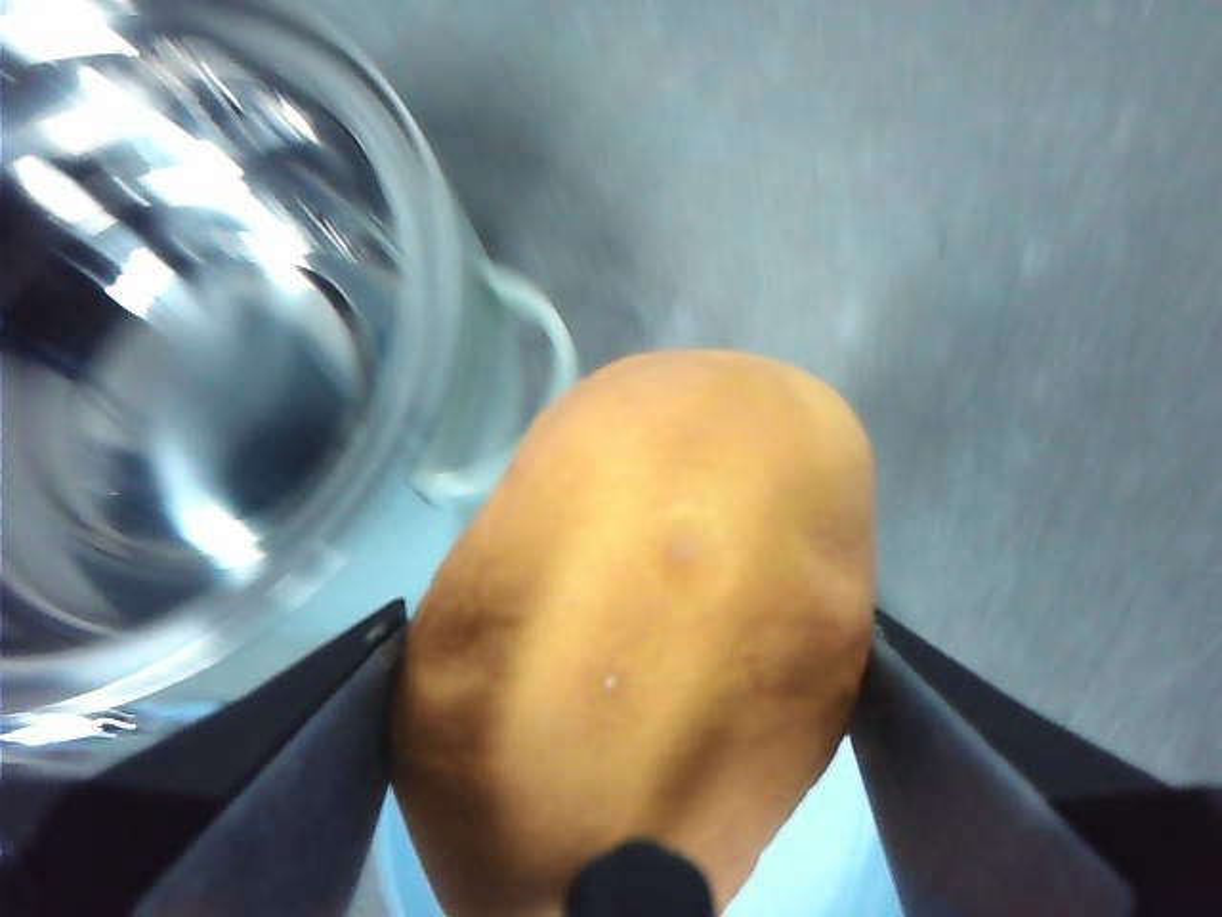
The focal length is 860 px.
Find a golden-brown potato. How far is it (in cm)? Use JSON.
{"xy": [640, 612], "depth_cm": 9.2}
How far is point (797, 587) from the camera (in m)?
0.098
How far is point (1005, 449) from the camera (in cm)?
35.9
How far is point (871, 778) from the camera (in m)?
0.115
